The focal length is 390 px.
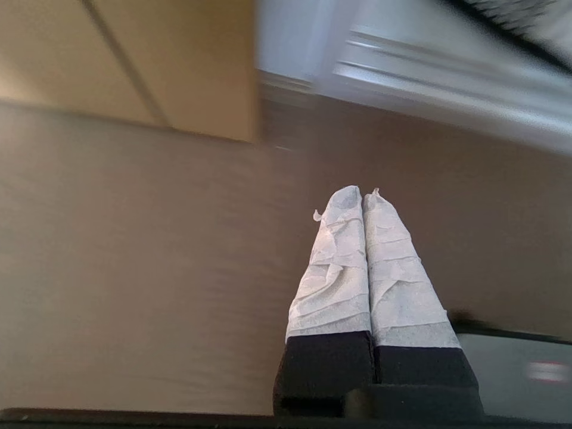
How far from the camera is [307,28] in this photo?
56.3 centimetres

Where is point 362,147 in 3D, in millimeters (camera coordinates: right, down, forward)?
(153, -134, 767)

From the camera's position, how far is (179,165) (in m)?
0.729

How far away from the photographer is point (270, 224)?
73.2cm

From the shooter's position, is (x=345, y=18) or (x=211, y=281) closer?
(x=345, y=18)

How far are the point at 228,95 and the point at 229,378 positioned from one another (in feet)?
1.548

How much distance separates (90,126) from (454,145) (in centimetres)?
69.9

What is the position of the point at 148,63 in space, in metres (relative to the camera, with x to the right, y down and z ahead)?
(-0.168, -0.185, 0.493)

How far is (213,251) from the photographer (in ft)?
2.342

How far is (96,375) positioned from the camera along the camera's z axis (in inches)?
26.54

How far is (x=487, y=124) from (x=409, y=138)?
163mm

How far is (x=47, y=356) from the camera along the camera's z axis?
2.206ft

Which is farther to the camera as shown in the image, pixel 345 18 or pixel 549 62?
pixel 549 62

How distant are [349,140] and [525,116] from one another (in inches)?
13.67

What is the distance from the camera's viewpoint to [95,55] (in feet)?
1.619

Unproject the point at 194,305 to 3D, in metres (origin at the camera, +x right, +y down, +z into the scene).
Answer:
(-0.159, 0.160, 0.696)

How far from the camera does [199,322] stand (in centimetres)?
69.6

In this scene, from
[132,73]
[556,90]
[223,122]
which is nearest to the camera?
[132,73]

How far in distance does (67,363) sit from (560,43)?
1002 mm

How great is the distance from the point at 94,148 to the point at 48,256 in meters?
0.199

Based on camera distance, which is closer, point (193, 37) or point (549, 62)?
point (193, 37)

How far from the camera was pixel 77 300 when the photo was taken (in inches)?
26.73

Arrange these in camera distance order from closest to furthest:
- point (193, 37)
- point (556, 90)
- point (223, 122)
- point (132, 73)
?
point (193, 37), point (132, 73), point (223, 122), point (556, 90)
